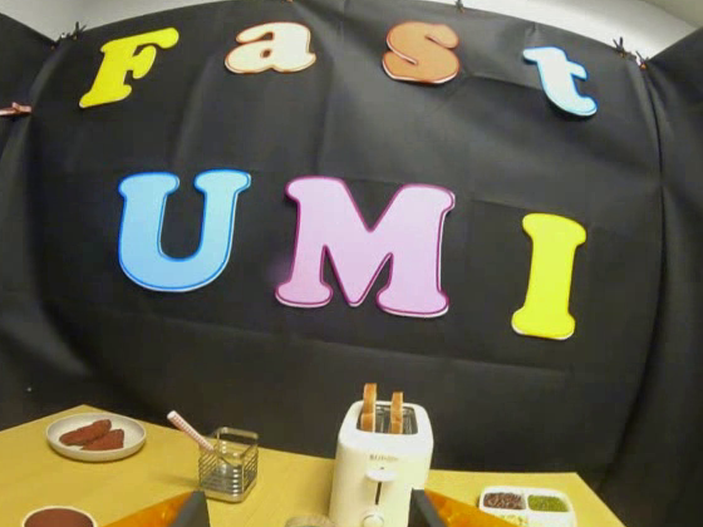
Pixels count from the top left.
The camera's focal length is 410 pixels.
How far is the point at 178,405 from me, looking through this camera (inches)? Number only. 31.8
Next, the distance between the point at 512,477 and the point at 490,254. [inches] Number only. 19.3
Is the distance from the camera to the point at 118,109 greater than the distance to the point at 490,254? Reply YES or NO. YES.
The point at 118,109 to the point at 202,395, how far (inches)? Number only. 35.7
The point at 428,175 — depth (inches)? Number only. 32.7
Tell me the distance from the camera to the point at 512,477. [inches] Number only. 23.7
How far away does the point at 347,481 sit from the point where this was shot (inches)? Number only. 16.9
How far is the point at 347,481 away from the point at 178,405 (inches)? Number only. 21.4
